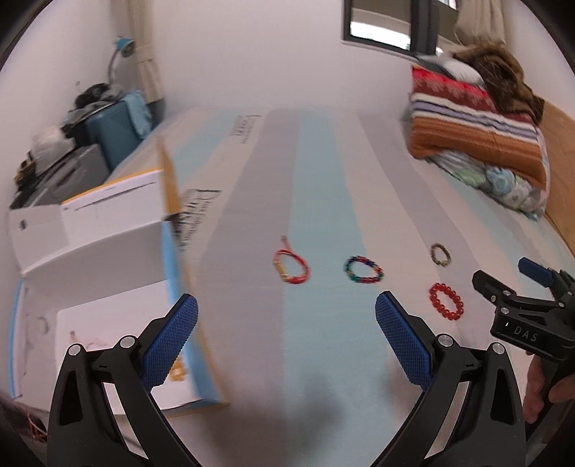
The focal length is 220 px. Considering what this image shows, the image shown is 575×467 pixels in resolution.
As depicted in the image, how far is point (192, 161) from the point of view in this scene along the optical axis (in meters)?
0.67

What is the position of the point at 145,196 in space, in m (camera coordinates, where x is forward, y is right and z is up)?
(0.439, -0.332, 0.093)

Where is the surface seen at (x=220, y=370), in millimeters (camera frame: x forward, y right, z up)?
(243, -86, -177)

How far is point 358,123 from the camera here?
2.999 feet

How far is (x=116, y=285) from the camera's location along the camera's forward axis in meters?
0.29

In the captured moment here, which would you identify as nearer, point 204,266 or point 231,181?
point 204,266

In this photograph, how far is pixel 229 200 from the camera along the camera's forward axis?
1.671 ft

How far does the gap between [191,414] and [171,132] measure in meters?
1.02

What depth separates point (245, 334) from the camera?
282mm

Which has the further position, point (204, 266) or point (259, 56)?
point (259, 56)

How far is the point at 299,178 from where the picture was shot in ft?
1.93

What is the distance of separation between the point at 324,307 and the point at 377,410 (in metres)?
0.18

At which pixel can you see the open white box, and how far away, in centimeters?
(119, 319), 26.7 centimeters

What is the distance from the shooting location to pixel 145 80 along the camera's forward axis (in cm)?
73.1

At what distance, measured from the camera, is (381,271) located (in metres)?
0.36

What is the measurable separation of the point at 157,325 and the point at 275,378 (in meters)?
0.22

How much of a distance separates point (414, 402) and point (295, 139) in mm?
840

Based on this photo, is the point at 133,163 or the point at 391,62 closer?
the point at 133,163
